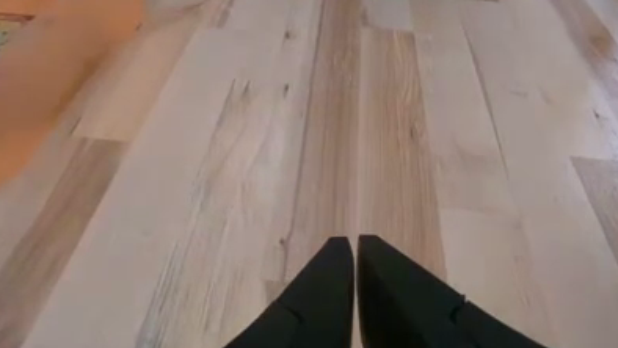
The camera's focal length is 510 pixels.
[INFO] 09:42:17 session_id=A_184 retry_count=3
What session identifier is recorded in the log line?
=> A_184
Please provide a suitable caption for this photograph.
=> A black gripper above a surface of pale wooden planks.
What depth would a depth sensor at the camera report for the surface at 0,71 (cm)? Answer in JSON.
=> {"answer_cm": 23.5}
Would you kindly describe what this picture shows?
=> The picture shows a light wooden surface with visible grain and knots, the dark fingers of a gripper at the bottom, and a blurred orange shape at the upper left.
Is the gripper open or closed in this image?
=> The gripper appears to be closed, or very nearly so.
